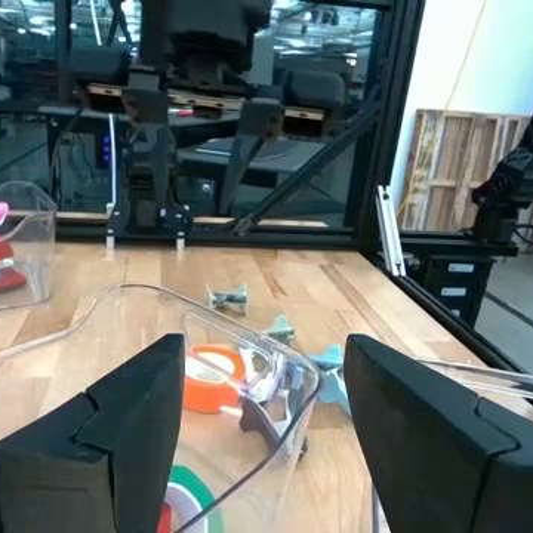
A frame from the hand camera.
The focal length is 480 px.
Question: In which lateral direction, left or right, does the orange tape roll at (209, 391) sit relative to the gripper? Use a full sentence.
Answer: For alignment with the orange tape roll at (209, 391), the direction of travel is left.

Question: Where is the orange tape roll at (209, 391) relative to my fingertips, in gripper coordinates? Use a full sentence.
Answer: The gripper should go 1.9 cm left, 16.6 cm down and 23.1 cm forward.

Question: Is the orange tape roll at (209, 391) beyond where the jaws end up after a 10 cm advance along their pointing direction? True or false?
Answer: true

